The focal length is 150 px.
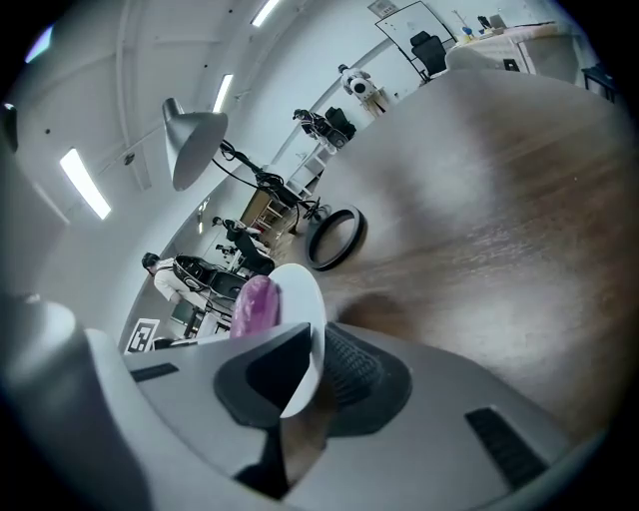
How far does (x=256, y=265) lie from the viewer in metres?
1.945

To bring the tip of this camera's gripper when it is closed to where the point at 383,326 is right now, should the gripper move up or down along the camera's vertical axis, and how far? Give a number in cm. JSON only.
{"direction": "down", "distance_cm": 2.2}

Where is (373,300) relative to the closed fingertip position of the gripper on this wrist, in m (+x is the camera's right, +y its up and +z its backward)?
(0.069, -0.002, -0.055)

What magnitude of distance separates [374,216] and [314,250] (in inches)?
5.88

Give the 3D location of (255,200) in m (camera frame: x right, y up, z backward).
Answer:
(-2.005, 1.635, -4.402)

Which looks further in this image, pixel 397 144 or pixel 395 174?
pixel 397 144

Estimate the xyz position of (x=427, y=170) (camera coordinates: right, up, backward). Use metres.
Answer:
(0.168, 0.127, -0.187)

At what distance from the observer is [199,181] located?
120.08 inches

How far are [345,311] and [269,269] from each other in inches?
79.83

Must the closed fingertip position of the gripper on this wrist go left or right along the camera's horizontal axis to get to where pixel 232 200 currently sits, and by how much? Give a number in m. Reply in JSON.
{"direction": "left", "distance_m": 2.829}

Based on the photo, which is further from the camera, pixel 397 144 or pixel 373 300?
pixel 397 144

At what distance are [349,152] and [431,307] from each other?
66.0 cm

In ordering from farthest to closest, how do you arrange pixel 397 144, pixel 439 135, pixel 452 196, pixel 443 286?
pixel 397 144 > pixel 439 135 > pixel 452 196 > pixel 443 286

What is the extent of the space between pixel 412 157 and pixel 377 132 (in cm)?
34.6

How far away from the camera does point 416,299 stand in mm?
124

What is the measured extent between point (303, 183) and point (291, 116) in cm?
190.9

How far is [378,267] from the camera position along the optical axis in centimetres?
18.1

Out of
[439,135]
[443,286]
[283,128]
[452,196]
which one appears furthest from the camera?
[283,128]

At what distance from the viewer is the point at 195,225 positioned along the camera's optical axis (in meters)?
3.981

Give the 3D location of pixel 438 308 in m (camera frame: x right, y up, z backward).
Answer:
(0.101, -0.048, -0.104)

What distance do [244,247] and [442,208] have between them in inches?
84.68

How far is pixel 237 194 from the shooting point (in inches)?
172.56

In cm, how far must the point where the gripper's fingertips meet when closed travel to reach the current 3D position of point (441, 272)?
12.5

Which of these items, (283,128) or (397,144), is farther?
(283,128)

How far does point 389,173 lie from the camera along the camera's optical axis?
0.870 ft

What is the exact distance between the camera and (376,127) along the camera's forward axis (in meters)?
0.493

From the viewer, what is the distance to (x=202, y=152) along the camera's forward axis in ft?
0.613
